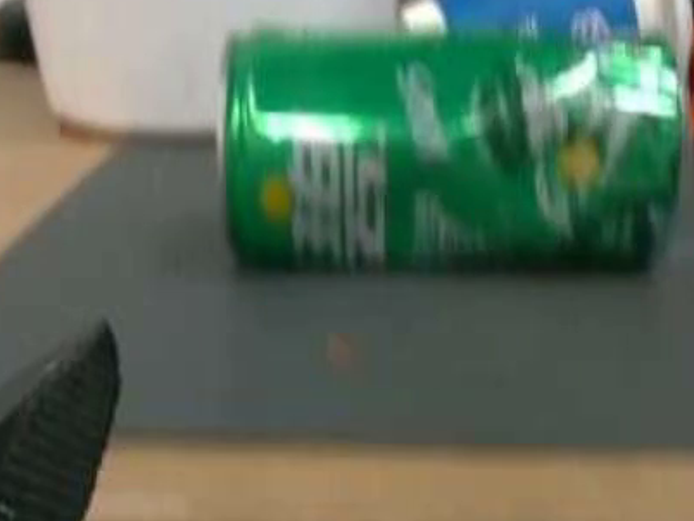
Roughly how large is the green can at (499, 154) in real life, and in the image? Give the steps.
Physical size ≈ 14.3 cm
Edges: (221, 148), (680, 159)
Size in pixels = √((680 − 221)² + (159 − 148)²) = 459 px
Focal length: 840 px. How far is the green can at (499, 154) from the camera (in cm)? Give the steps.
Depth = focal length × physical size / size in pixels = 840 × 14.3 / 459 = 26.2 cm
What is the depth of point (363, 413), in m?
0.217
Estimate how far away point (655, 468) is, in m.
0.197
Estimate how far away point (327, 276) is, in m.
0.284
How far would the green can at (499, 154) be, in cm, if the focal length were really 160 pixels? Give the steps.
Depth = focal length × physical size / size in pixels = 160 × 14.3 / 459 = 5.0 cm
